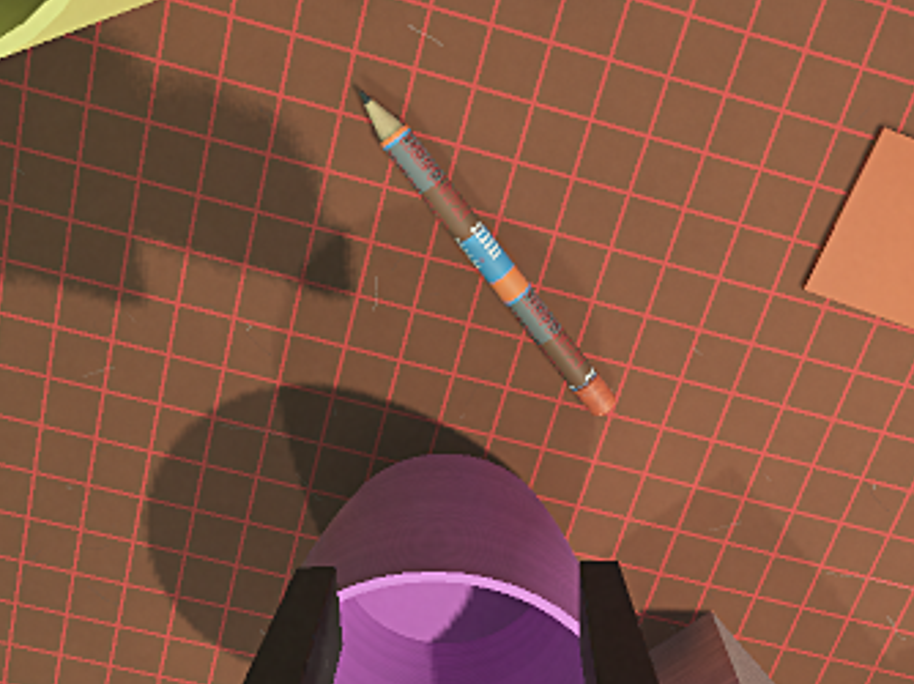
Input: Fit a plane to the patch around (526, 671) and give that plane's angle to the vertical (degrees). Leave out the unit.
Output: 12
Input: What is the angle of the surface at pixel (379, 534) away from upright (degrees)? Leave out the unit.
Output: 5
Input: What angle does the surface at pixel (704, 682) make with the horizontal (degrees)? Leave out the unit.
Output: 90
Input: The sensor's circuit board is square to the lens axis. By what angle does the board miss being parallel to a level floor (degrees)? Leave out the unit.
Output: 21
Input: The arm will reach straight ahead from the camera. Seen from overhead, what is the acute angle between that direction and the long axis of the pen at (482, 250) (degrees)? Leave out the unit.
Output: 40
